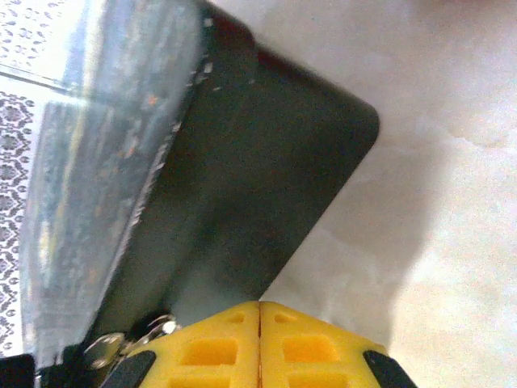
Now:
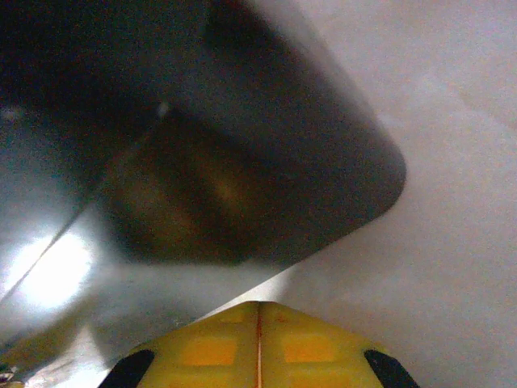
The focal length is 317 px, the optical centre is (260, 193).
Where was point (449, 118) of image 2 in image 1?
[437, 146]
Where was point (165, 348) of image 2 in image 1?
on the gripper
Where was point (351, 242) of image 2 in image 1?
[384, 240]
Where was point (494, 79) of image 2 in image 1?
[462, 117]
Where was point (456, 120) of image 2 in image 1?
[442, 147]
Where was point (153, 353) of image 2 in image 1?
on the gripper
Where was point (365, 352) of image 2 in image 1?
on the gripper
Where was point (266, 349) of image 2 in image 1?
on the gripper
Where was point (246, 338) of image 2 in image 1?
on the gripper
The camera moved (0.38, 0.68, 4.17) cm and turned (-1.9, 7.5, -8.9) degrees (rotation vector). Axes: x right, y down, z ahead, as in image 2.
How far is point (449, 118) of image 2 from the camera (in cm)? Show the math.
Match in image 1: (437, 146)
Lens distortion: small
Without the rotation = (437, 146) rotated by (1.9, -7.5, 8.9) degrees = (392, 162)
Disparity in x = 392 - 449 = -57 px
Pixels from centre = 392 - 260 = 132 px
Depth = (focal length · move right - pixels from centre · move ahead) / disparity = (317 · 0.38 - 132 · 4.17) / (-57) = (120.46 - 550.44) / (-57) = -429.98 / (-57) = 7.5 cm
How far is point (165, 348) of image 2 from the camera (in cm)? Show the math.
Match in image 1: it moves with the camera, so can't triangulate
Estimated depth ≈ 6.5 cm
